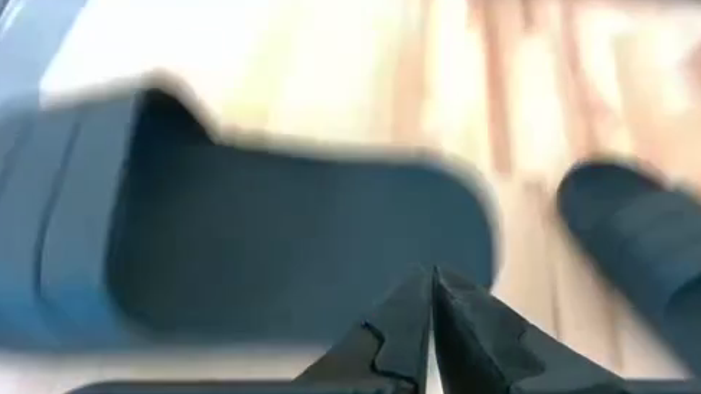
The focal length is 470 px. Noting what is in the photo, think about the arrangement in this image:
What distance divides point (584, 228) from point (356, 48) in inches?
9.04

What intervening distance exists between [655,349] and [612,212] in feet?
0.31

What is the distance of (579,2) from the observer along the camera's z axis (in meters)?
0.42

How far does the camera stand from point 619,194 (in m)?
0.33

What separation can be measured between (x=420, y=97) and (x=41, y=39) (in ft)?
1.00

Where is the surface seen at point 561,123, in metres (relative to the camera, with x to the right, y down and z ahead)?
(0.169, -0.059, 0.362)

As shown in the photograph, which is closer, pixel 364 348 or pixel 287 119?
pixel 364 348

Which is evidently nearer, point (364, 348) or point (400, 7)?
point (364, 348)

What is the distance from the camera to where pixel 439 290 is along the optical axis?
0.09 meters

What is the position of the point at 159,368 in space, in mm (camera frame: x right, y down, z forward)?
(-112, 101, 282)

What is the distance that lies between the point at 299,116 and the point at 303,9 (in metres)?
0.11

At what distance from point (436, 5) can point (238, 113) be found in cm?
20.1

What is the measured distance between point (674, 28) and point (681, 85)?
2.70 inches

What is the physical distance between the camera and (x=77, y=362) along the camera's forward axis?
28.5 cm

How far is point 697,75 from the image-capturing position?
15.12 inches

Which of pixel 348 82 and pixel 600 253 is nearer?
pixel 600 253

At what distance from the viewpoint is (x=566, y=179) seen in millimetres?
335

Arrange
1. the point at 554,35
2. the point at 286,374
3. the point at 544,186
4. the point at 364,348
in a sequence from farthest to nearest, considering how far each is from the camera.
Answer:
the point at 554,35, the point at 544,186, the point at 286,374, the point at 364,348

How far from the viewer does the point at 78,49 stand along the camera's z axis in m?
0.39

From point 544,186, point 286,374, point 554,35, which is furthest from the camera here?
point 554,35

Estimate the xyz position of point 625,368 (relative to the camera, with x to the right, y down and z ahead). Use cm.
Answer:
(17.5, 11.0, 28.2)

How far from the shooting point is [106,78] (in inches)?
14.78

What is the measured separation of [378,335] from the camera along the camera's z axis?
6.9 cm
